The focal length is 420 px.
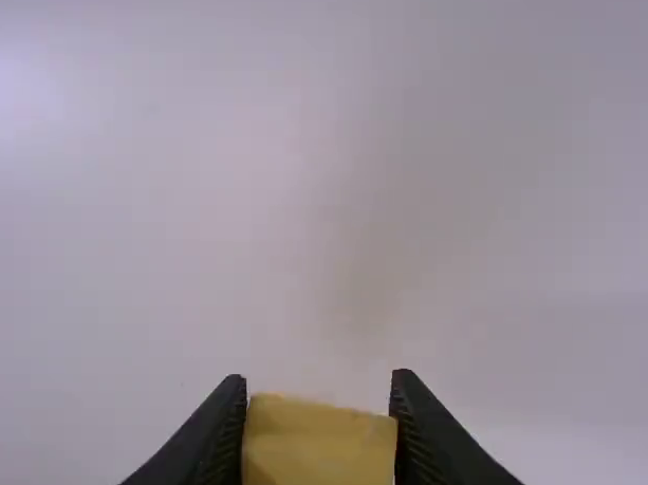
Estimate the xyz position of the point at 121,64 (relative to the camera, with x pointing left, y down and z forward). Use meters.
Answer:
(0.073, -0.064, 0.147)

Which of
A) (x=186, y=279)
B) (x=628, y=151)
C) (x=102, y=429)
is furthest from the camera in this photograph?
(x=102, y=429)

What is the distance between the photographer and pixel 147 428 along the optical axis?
192 mm

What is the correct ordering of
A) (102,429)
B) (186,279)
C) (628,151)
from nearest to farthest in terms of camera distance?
(628,151)
(186,279)
(102,429)

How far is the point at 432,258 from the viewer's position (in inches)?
6.03

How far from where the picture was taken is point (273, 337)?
170mm

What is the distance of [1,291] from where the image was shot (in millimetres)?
181

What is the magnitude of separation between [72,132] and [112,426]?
135mm

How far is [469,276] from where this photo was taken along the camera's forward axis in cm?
15.3

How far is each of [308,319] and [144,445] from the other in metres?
0.107

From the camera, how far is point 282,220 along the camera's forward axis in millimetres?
156

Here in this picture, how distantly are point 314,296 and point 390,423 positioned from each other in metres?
0.084

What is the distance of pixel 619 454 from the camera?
166 mm

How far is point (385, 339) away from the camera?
165 millimetres

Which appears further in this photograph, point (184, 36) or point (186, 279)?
point (186, 279)

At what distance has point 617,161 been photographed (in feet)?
0.448

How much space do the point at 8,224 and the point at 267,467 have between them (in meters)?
0.161

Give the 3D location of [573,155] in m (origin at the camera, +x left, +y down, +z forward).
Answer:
(-0.083, -0.029, 0.138)

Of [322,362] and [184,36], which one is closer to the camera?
[184,36]

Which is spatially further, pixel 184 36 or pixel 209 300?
pixel 209 300

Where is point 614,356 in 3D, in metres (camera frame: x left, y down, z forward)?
(-0.109, 0.043, 0.155)

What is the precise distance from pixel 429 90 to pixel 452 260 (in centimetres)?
6.0

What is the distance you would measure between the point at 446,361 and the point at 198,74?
0.142 meters
